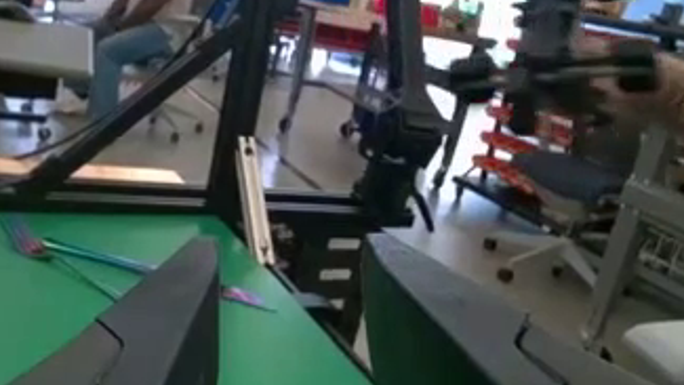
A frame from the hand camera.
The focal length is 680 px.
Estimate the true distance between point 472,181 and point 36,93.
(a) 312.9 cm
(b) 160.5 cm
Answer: (a) 312.9 cm
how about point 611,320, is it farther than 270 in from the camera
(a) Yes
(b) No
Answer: (b) No
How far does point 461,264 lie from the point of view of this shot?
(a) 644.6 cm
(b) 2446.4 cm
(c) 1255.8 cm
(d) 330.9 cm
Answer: (d) 330.9 cm
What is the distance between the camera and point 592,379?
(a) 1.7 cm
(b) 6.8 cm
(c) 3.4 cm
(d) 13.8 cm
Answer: (b) 6.8 cm
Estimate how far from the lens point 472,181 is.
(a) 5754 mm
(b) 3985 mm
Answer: (b) 3985 mm
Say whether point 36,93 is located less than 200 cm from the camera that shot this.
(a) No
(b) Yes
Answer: (b) Yes
